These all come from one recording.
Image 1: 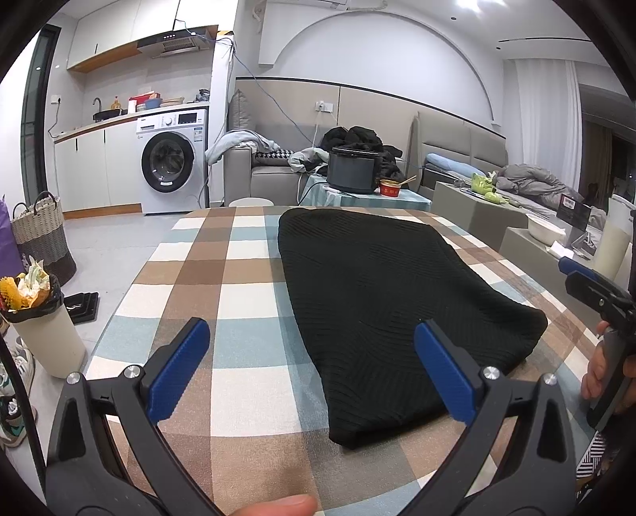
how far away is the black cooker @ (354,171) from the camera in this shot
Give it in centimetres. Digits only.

140.7

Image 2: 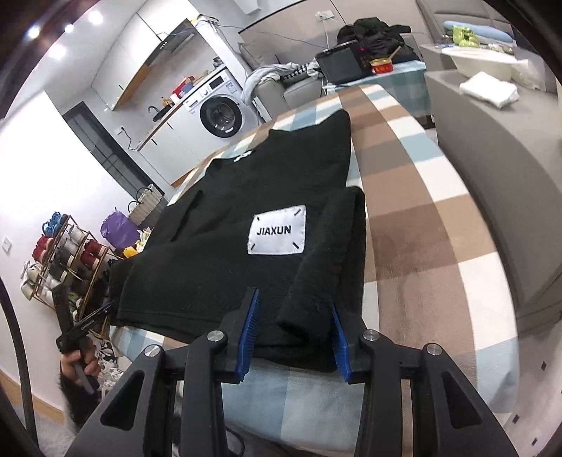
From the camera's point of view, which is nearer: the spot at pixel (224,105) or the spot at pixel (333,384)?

spot at pixel (333,384)

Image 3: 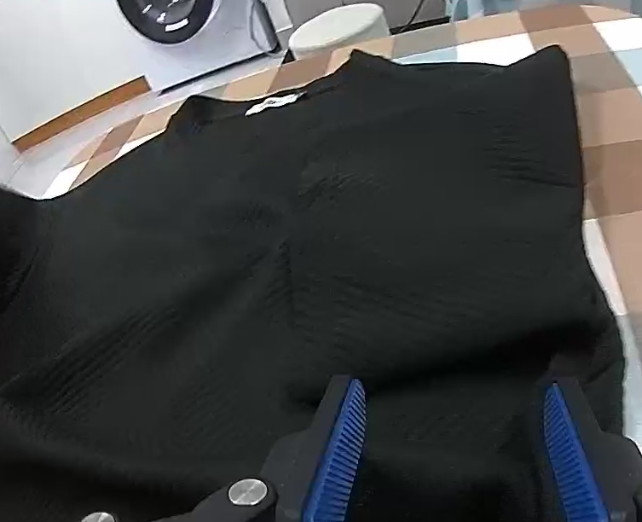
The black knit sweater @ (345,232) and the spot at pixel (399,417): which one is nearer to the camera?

spot at pixel (399,417)

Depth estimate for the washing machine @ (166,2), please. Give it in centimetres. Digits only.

207.2

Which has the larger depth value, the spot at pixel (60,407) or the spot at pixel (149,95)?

spot at pixel (149,95)

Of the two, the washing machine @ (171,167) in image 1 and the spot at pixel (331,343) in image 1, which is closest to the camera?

spot at pixel (331,343) in image 1

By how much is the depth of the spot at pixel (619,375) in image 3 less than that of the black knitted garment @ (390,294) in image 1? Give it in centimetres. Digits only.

16.9

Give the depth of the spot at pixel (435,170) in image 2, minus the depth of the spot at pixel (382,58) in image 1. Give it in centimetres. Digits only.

-198.8

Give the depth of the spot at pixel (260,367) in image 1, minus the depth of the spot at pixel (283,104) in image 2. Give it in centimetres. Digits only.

-141.0

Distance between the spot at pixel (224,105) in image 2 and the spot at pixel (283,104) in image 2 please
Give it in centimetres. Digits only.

71.4

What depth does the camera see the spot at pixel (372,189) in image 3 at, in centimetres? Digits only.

33.1

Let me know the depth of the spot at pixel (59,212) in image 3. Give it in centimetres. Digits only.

51.1

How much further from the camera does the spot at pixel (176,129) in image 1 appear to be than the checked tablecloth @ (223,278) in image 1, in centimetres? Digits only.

153.8

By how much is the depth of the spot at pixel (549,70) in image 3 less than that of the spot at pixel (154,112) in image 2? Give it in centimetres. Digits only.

204.9

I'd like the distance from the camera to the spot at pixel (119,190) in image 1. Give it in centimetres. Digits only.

213.4

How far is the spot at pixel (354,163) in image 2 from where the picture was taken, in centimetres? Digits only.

25.8

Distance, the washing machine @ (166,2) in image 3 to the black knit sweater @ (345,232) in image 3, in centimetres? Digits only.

220.9

